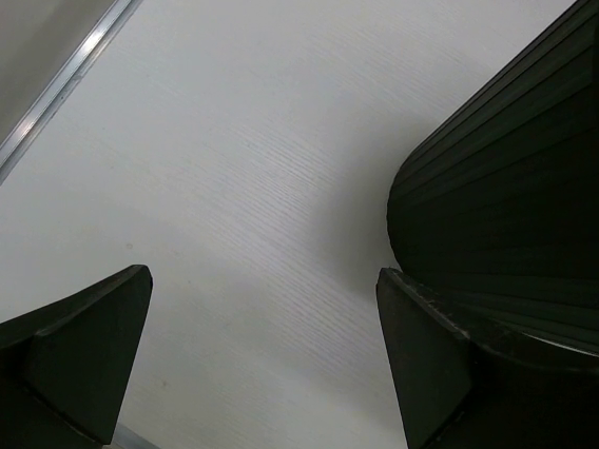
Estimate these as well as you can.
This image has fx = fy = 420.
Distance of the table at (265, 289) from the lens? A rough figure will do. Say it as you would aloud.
thirty-seven centimetres
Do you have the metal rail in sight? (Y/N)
Y
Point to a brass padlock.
brass padlock not visible
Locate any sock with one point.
no sock in this image
